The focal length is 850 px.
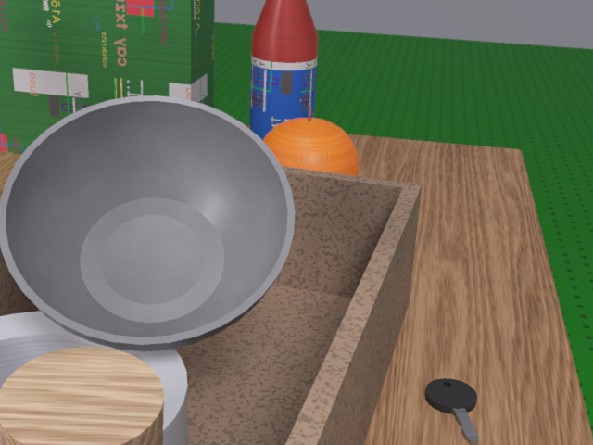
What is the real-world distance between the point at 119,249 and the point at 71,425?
0.14m

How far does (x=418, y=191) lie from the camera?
0.46 metres

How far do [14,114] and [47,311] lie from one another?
1.400 ft

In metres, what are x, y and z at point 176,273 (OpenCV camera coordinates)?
(-0.053, 0.023, 0.375)

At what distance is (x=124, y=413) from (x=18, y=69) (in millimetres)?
492

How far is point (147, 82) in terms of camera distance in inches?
26.10

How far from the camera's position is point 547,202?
248.7 centimetres

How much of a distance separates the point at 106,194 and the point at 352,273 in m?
0.16

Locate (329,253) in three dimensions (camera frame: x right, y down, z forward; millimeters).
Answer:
(19, 18, 487)

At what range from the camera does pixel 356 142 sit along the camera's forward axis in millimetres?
782

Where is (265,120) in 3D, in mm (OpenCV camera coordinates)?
(-24, -79, 659)

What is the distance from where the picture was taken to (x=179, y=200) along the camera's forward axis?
39.3cm

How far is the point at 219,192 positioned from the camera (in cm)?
38.8

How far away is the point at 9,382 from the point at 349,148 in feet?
1.19

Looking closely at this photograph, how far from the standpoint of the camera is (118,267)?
373mm

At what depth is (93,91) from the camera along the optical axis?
67.5cm

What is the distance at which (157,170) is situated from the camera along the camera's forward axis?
1.284 feet

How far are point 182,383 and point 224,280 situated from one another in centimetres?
6.3
